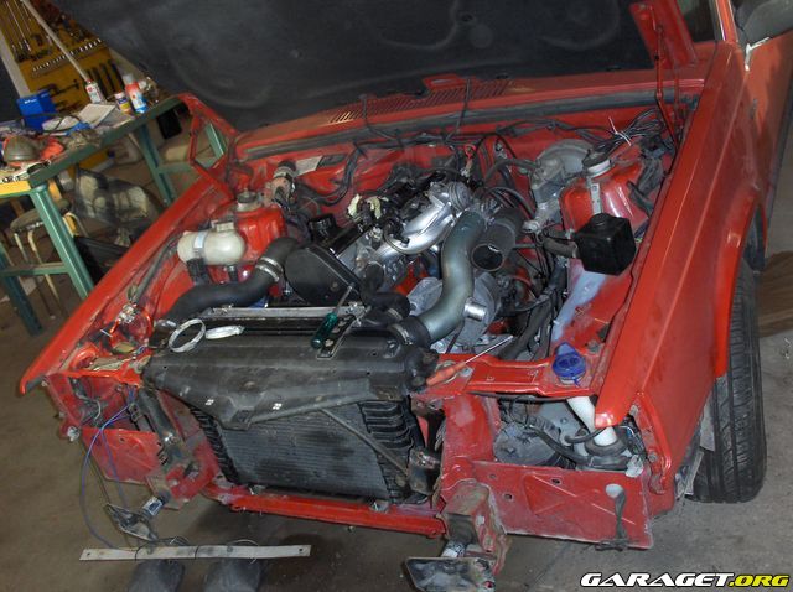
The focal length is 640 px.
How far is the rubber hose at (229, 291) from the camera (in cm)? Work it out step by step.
Endpoints: (163, 318), (297, 242)
Real size ≈ 43.2 cm
Apparent size = √((297 − 163)² + (318 − 242)²) = 154 px
Distance = focal length × real size ÷ apparent size = 640 × 43.2 ÷ 154 = 179.5 cm
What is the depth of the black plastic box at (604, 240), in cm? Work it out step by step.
Endpoints: (573, 242), (636, 242)
Real size ≈ 13.6 cm
Apparent size = 636 − 573 = 63 px
Distance = focal length × real size ÷ apparent size = 640 × 13.6 ÷ 63 = 138.2 cm
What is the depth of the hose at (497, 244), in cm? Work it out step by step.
Endpoints: (514, 209), (481, 270)
Real size ≈ 16.9 cm
Apparent size = √((514 − 481)² + (270 − 209)²) = 69 px
Distance = focal length × real size ÷ apparent size = 640 × 16.9 ÷ 69 = 156.8 cm
